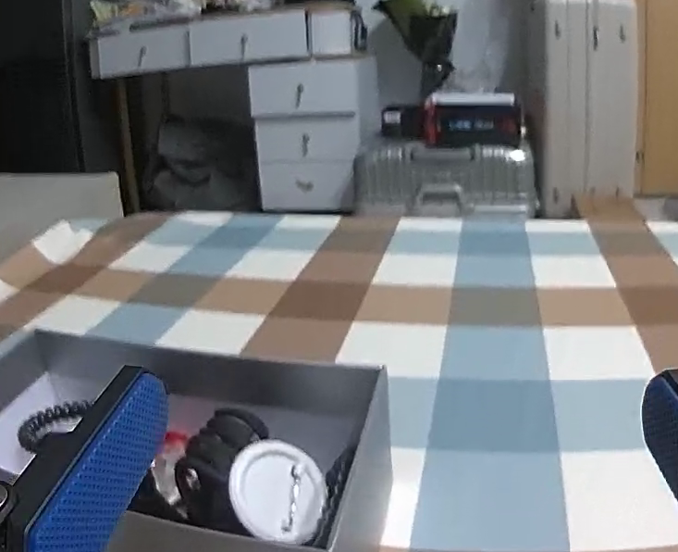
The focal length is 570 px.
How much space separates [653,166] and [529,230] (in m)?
1.765

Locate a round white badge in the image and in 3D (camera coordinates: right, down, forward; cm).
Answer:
(277,492), at (-2.5, 8.3, 20.8)

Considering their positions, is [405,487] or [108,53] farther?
[108,53]

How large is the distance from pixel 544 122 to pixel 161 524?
5.108 ft

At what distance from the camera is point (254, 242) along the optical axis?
1.827 feet

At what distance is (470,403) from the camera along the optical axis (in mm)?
295

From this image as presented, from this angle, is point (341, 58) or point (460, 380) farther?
point (341, 58)

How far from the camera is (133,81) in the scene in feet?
6.580

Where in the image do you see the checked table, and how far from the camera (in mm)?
(532, 307), 390 mm

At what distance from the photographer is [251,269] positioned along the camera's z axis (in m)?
0.491

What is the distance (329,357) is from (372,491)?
0.161m

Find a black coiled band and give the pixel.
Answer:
(51, 422)

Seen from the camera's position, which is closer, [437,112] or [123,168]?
[437,112]

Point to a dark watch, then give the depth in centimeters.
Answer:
[217,450], 21.0 centimeters

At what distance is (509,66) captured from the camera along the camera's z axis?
1.893 m

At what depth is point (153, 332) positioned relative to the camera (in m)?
0.394

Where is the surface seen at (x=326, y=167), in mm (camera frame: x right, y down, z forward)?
(-42, -332, 1733)

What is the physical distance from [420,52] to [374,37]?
21.8cm

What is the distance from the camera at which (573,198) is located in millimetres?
1497

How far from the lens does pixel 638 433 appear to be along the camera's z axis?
0.250 meters

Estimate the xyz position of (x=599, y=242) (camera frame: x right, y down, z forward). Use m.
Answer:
(0.240, -0.028, 0.489)
